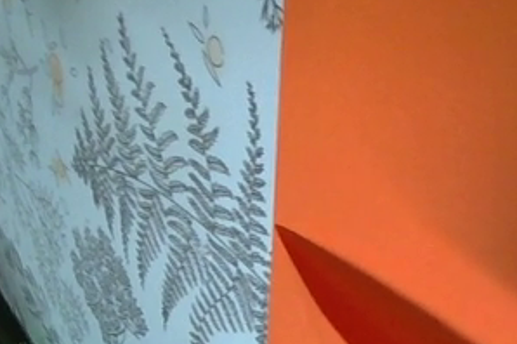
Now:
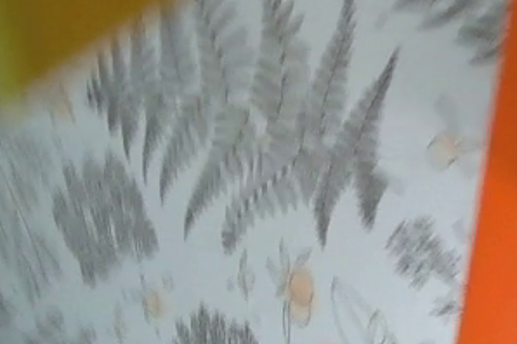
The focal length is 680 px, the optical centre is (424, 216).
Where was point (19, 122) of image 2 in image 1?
[33, 170]
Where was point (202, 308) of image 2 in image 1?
out of view
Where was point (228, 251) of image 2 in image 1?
out of view
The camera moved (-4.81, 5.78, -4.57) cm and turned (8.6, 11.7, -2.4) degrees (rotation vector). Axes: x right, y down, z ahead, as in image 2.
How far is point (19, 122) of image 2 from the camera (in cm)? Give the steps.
In image 1: (33, 170)
Lens distortion: too large to triangulate
Depth by eye ≈ 30.8 cm
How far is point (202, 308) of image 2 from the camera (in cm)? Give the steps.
In image 1: out of view, so can't triangulate
Depth by eye ≈ 24.2 cm
